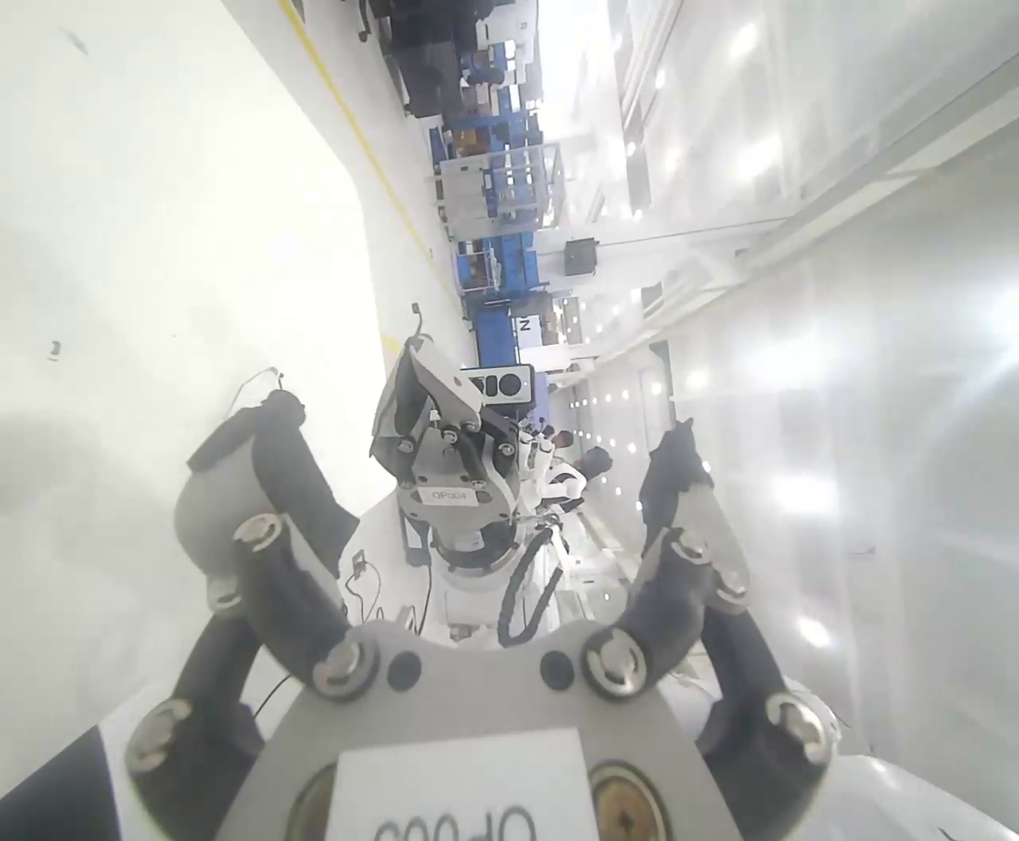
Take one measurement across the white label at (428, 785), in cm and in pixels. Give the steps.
True size ~ 3.6 cm
Edges: (335, 785), (588, 785)
Size in the image = 588 - 335 = 253 px
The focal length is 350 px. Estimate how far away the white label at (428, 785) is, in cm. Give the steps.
Distance = focal length * true size / size in the image = 350 * 3.6 / 253 = 5.0 cm
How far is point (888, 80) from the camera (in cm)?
268.3
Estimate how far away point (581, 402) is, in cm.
750.9
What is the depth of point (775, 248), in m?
3.919
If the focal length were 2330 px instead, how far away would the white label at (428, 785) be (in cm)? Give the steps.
Distance = focal length * true size / size in the image = 2330 * 3.6 / 253 = 33.2 cm
